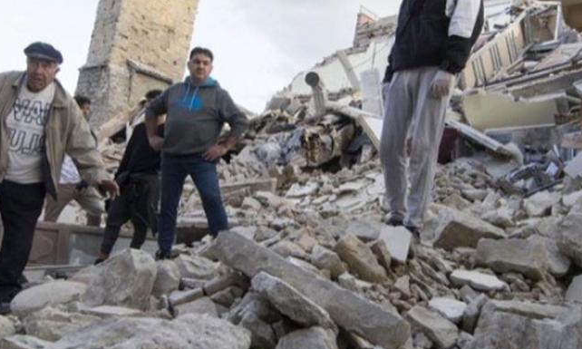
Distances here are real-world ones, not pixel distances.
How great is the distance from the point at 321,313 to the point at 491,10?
53.5ft

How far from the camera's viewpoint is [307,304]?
6.11ft

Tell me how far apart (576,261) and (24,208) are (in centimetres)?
322

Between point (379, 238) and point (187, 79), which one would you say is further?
point (187, 79)

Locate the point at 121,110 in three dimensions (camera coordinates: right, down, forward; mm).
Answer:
(-4629, -1785, 15113)

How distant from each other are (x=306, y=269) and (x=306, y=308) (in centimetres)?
36

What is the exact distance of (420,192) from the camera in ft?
10.7

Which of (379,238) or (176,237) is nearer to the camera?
(379,238)

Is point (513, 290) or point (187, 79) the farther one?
point (187, 79)

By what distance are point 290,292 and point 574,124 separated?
5.34 meters

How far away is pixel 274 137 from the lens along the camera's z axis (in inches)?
389

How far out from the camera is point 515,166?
597 cm

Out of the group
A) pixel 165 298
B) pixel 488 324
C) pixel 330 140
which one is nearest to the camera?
pixel 488 324

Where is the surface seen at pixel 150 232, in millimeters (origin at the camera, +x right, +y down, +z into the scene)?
(-1228, 510, 4888)

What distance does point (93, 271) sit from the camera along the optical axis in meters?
3.69

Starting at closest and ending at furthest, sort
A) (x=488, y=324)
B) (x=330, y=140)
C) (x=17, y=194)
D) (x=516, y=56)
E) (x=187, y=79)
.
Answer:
1. (x=488, y=324)
2. (x=17, y=194)
3. (x=187, y=79)
4. (x=330, y=140)
5. (x=516, y=56)

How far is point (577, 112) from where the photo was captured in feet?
20.6

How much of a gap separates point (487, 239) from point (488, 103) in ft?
13.8

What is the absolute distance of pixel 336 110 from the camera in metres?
8.85

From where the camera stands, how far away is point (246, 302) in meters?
2.14

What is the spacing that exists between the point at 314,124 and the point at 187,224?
165 inches

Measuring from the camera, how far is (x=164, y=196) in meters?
4.07

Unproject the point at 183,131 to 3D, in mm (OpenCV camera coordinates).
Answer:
(-782, -318, 4039)
